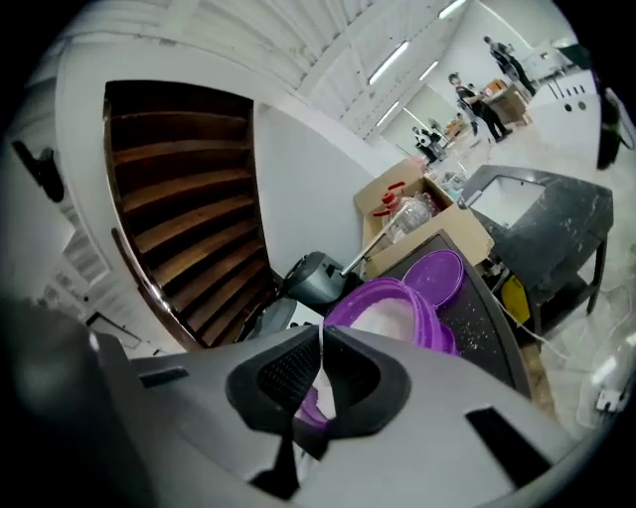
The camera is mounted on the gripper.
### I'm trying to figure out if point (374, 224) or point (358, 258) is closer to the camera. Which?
Point (358, 258)

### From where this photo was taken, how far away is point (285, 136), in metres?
Roughly 1.20 meters

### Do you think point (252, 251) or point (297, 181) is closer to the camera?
Point (297, 181)

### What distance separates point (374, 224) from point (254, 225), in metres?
Roughly 1.29 meters

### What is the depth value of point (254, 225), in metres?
Roughly 1.65 meters

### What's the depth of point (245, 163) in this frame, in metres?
Roughly 1.35 meters

